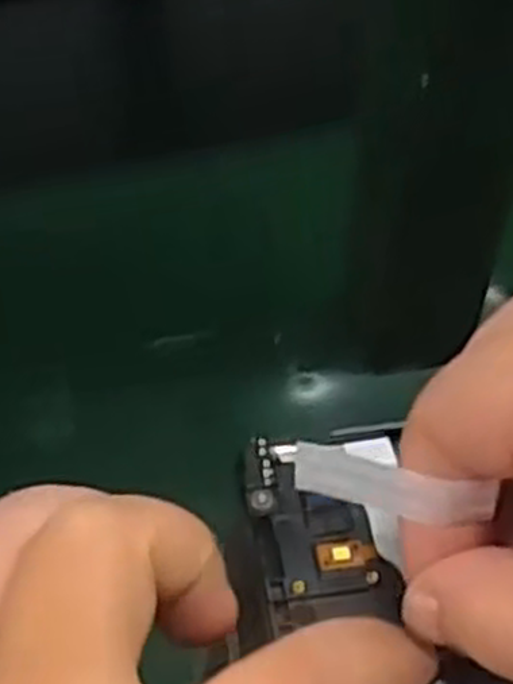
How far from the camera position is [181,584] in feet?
0.566

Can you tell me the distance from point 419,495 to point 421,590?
0.053 ft

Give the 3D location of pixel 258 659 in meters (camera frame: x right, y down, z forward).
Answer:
(0.000, 0.050, 0.159)

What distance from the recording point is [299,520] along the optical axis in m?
0.206

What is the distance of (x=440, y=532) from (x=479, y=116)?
0.172 m

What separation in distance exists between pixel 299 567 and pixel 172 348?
213 mm

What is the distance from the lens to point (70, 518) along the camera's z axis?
0.165m

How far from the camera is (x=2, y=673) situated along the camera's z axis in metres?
0.158

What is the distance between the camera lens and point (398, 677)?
0.563 feet

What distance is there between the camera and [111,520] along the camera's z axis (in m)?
0.167

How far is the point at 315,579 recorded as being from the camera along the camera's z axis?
19.6 centimetres

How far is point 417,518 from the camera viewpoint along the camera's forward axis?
17.6 cm

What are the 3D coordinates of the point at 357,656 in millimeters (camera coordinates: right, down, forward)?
(16, 51, 165)

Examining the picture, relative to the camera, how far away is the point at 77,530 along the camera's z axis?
6.44 inches

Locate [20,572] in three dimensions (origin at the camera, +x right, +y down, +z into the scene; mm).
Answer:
(-39, 38, 163)
